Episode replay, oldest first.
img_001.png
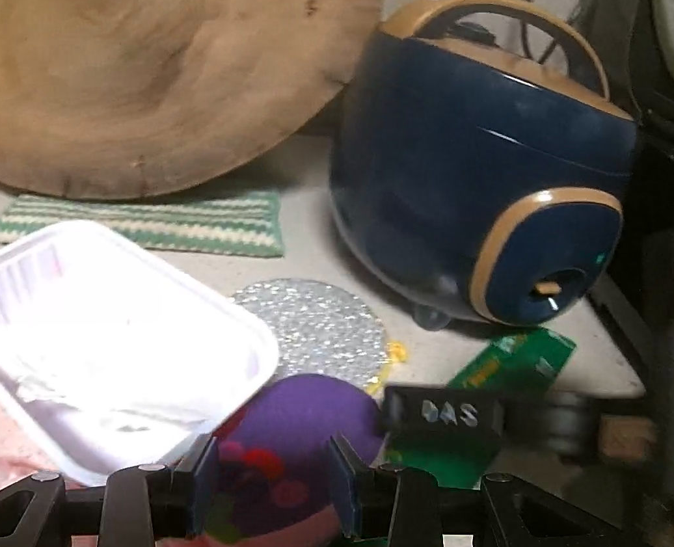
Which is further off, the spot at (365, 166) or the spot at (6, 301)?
the spot at (365, 166)
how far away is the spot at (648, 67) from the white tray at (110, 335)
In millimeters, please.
509 mm
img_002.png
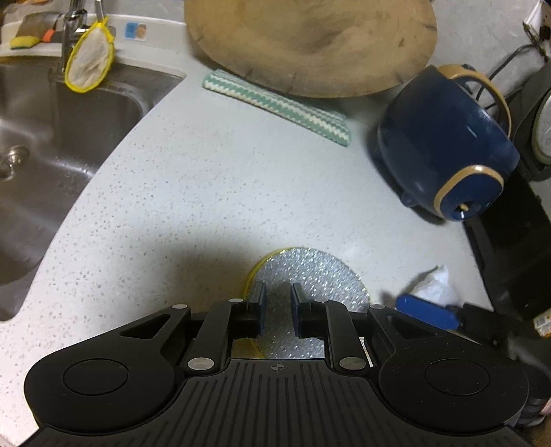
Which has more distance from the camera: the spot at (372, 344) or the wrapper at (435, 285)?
the wrapper at (435, 285)
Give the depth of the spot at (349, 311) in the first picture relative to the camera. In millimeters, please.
315 mm
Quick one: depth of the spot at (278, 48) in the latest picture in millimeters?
313 mm
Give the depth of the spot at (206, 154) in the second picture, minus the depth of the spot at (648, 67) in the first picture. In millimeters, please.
-118 mm
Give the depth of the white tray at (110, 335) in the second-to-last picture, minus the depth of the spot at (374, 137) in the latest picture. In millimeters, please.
-163 mm
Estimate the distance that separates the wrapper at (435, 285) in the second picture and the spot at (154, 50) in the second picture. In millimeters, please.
575 mm
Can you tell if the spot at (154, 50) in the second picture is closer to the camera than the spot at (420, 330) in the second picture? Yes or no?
no
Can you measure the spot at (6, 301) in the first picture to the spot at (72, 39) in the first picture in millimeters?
219 mm
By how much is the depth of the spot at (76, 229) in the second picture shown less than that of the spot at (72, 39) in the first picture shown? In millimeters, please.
157 mm
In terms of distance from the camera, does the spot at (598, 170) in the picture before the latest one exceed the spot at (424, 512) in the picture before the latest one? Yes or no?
yes
